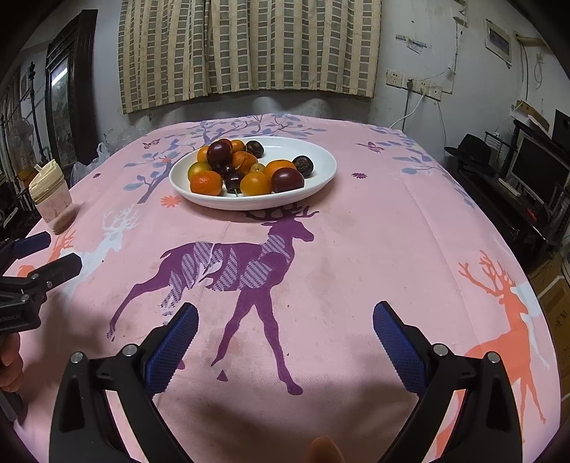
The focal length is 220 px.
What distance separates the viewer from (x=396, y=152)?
433 millimetres

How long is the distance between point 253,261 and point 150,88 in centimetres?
127.6

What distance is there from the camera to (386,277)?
0.611 feet

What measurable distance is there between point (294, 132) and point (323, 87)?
47.3cm

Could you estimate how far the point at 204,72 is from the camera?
0.715 metres

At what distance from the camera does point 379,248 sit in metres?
0.215

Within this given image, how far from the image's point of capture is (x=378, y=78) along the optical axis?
0.804 meters

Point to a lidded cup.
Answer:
[52,199]

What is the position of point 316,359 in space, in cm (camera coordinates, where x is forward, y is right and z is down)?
(13.6, 2.1, 8.1)

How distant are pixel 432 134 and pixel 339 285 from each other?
4.102 ft

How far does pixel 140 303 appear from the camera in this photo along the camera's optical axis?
0.165 metres

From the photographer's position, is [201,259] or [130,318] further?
[201,259]

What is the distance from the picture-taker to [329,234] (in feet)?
0.764

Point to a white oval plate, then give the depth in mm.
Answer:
(321, 157), 347 mm

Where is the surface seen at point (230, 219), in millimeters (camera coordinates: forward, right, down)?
(252, -66, -27)

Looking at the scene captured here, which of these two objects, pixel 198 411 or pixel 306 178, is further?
pixel 306 178

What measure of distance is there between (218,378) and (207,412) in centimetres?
2.7

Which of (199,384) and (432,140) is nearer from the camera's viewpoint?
(199,384)

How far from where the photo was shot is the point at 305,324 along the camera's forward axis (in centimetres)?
15.8
